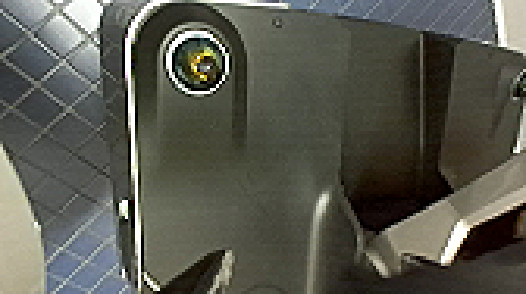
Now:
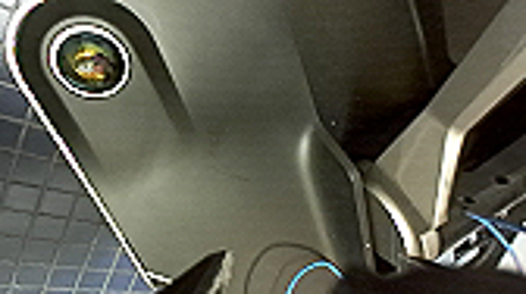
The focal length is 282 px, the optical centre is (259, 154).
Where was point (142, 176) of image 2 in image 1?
[185, 174]
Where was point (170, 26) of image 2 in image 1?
[264, 61]
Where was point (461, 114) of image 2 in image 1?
[474, 211]
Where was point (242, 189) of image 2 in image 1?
[260, 219]
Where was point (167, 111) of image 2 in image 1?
[232, 126]
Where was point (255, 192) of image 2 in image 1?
[269, 226]
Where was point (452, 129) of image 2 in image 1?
[460, 221]
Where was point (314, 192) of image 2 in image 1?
[315, 244]
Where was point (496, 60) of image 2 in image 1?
[505, 180]
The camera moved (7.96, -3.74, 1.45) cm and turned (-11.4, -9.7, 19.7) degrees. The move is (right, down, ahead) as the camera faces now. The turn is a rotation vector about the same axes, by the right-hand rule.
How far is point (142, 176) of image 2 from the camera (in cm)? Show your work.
Match in image 1: (185, 174)
Lens distortion: small
Corrected for the turn = (185, 174) rotated by (11.4, 9.7, -19.7) degrees = (235, 134)
Shift in x = 235 − 142 = 93 px
Pixels from centre = 235 − 259 = -24 px
Depth = (focal length × move right − pixels from centre × move ahead) ÷ shift = (282 × 7.96 − (-24) × 1.45) ÷ 93 = (2244.72 − (-34.8)) ÷ 93 = 2279.52 ÷ 93 = 24.5 cm
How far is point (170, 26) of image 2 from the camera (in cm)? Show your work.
Match in image 1: (264, 61)
Lens distortion: small
Corrected for the turn = (264, 61) rotated by (11.4, 9.7, -19.7) degrees = (269, -11)
Shift in x = 269 − 170 = 99 px
Pixels from centre = 269 − 259 = 10 px
Depth = (focal length × move right − pixels from centre × move ahead) ÷ shift = (282 × 7.96 − 10 × 1.45) ÷ 99 = (2244.72 − 14.5) ÷ 99 = 2230.22 ÷ 99 = 22.5 cm
